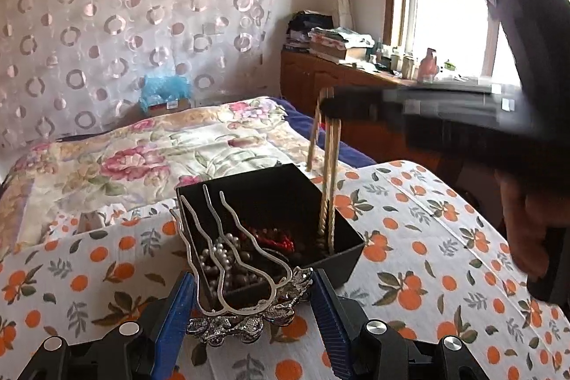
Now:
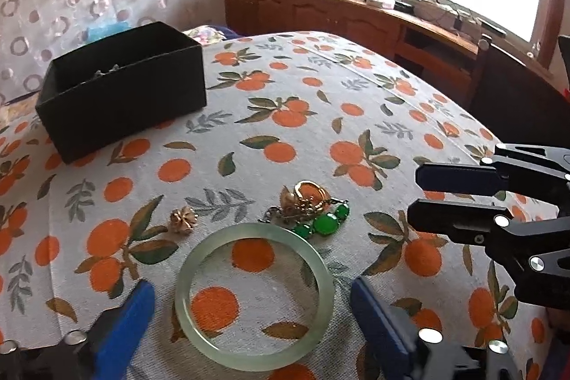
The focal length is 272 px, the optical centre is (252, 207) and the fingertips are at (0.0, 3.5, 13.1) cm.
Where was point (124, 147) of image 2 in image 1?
[282, 325]
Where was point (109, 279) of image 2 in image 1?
out of view
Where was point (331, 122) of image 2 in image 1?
[437, 301]
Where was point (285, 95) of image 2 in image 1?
[403, 268]
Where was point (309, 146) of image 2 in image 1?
[424, 330]
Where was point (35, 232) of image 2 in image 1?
out of view
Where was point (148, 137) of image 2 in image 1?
[302, 314]
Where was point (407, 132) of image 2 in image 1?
[483, 302]
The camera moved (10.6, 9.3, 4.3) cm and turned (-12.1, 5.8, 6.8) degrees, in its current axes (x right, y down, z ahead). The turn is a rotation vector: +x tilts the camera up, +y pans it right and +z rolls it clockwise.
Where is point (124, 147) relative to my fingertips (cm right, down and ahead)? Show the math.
Same point in image 1: (282, 325)
Lens distortion: too large to triangulate
Depth ~ 18.4 cm
Right of the camera ~ -9.6 cm
Down from the camera ~ -4.6 cm
From the fingertips = (right, down, depth) - fingertips = (-9.6, -4.6, 18.4) - (0.0, 3.5, 13.1) = (-9.6, -8.1, 5.3) cm
Between the fingers? no
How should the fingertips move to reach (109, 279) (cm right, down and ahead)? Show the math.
Same point in image 1: out of view, so can't triangulate
Depth ~ 12.2 cm
Right of the camera ~ -7.3 cm
Down from the camera ~ 3.7 cm
From the fingertips = (right, down, depth) - fingertips = (-7.3, 3.7, 12.2) - (0.0, 3.5, 13.1) = (-7.3, 0.2, -0.9) cm
Between the fingers? no
